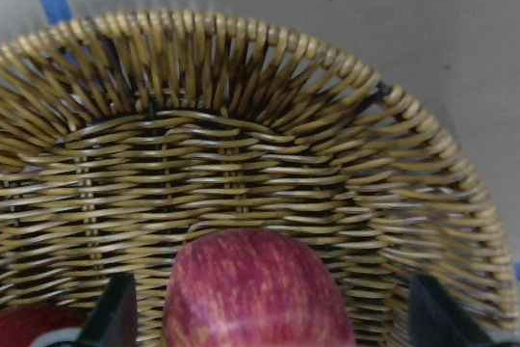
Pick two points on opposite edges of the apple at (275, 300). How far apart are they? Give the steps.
Actual span ~ 5.9 cm
Edge pixels: (166, 300), (343, 300)
Span in pixels = 343 - 166 = 177 px
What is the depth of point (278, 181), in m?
0.193
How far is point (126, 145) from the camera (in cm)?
18.8
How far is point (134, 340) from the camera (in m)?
0.132
